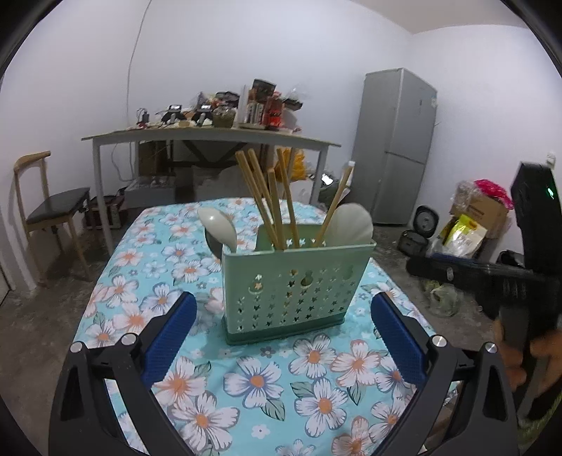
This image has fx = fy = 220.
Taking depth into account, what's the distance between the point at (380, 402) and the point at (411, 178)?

2.24 m

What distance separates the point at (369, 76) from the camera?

1.73 m

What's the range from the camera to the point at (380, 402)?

0.19 m

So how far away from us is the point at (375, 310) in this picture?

0.10 m

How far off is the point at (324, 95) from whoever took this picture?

1.88 m

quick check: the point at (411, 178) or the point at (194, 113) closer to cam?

the point at (194, 113)

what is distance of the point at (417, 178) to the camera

1.90 m

